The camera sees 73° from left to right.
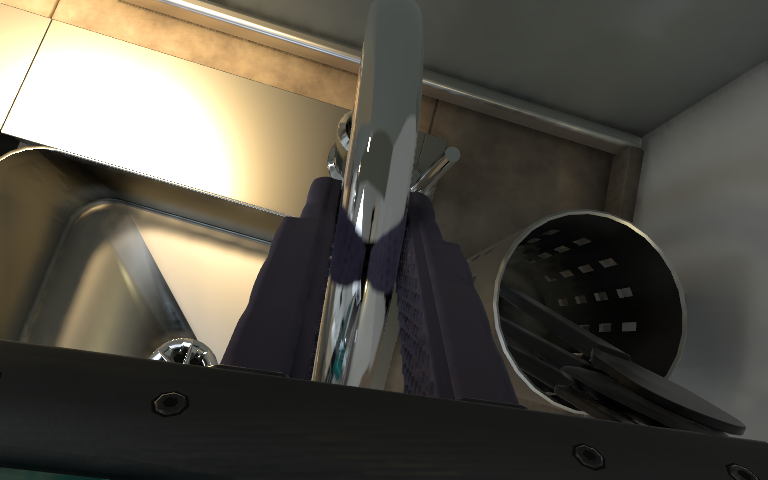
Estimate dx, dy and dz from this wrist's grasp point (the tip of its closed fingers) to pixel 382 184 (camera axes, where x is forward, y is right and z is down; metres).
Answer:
(-0.042, 0.006, -0.007)

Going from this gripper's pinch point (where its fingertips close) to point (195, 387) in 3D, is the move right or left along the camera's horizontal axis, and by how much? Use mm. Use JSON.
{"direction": "left", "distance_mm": 20}

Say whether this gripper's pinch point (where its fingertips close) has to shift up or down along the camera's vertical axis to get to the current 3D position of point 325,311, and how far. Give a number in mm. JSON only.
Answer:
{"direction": "down", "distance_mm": 36}

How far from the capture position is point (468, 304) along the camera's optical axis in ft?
0.42

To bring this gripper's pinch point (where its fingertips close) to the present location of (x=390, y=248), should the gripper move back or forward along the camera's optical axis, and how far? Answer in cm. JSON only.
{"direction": "back", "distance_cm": 3.9}

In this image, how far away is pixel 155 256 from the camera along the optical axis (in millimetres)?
591

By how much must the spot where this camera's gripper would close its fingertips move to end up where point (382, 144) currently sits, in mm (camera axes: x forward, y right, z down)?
(-42, 6, -20)

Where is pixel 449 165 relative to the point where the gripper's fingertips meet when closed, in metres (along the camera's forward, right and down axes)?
(0.123, 0.048, -0.037)

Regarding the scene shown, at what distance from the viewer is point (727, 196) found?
0.36 m

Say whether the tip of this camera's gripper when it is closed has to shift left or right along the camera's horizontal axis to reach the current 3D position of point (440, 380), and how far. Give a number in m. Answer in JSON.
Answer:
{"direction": "right", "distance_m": 0.017}

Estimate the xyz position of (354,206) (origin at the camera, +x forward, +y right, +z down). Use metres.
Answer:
(0.166, -0.009, -0.011)

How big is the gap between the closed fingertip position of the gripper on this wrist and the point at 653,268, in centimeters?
20.4

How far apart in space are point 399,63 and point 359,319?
3.43 inches

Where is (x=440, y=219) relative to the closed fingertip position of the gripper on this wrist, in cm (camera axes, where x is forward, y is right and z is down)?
(27.3, 5.8, -0.8)

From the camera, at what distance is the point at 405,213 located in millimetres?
172

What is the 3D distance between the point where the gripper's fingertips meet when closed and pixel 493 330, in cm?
12.1

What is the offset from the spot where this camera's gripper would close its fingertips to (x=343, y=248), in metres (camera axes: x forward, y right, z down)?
(-0.039, -0.007, 0.014)

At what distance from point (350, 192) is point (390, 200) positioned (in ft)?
0.04

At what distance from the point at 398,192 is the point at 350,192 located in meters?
0.02

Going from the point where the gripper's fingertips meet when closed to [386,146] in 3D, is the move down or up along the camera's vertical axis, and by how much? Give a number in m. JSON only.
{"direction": "up", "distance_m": 0.019}
